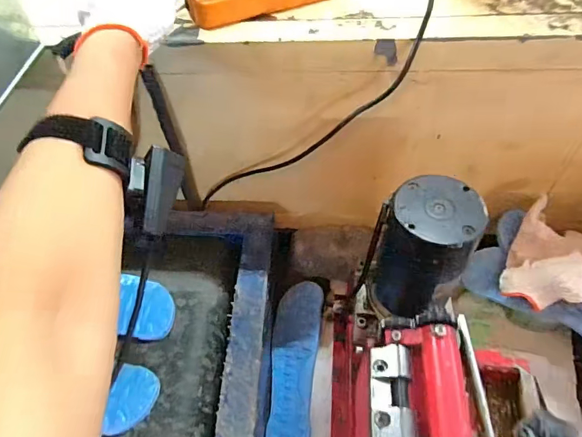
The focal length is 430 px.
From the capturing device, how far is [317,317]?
2.124 ft

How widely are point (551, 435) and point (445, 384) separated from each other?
86 mm

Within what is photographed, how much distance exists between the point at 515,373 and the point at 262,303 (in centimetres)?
28.9

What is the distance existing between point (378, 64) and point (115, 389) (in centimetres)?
47.3

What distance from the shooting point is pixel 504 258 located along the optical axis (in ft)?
1.918

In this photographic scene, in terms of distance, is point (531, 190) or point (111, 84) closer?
point (111, 84)

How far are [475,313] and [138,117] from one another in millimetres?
546

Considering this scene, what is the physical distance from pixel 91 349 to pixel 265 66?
0.360 metres

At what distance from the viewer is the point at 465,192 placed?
1.417 feet

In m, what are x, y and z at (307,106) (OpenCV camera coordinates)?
(0.019, -0.135, 0.518)

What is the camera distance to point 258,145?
1.844ft

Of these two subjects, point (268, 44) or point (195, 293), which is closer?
point (268, 44)

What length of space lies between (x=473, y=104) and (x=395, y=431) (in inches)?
14.08

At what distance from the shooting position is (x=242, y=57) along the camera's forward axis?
1.528 feet

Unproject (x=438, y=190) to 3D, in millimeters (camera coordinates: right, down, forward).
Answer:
(146, -29, 435)

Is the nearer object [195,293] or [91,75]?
[91,75]

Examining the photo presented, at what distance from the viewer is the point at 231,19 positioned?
454 mm

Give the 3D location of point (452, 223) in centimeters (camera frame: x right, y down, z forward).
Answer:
(15.0, 0.5, 40.7)

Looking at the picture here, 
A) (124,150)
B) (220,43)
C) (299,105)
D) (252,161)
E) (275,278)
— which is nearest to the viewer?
(124,150)

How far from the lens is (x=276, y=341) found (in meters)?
0.653

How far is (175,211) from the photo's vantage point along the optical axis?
639mm

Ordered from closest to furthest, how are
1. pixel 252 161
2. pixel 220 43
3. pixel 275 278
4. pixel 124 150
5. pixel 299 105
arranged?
1. pixel 124 150
2. pixel 220 43
3. pixel 299 105
4. pixel 252 161
5. pixel 275 278

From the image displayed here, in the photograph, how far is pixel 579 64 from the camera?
1.469 ft
